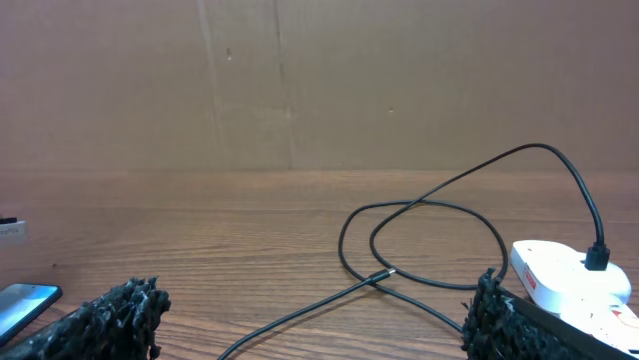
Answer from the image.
- camera view, up or down, to get the fingers pointed at the phone
Reply in plain English.
- In image space, the end effector points at the phone after moving down.
- How much approach distance remains between the fingertips and the connector @ (597, 255)? Reply in plain English.
- The fingertips would draw level with the connector @ (597, 255) after a forward move of 14.3 centimetres.
- how far forward must the claw go to be level with the phone
Reply in plain English.
- Projected onto the approach axis, the distance from the fingertips to the phone comes to 19.9 centimetres.
- Gripper needs to go left or right to reach the connector @ (597, 255)? Reply in plain English.
- To center on the connector @ (597, 255), the arm must translate right.
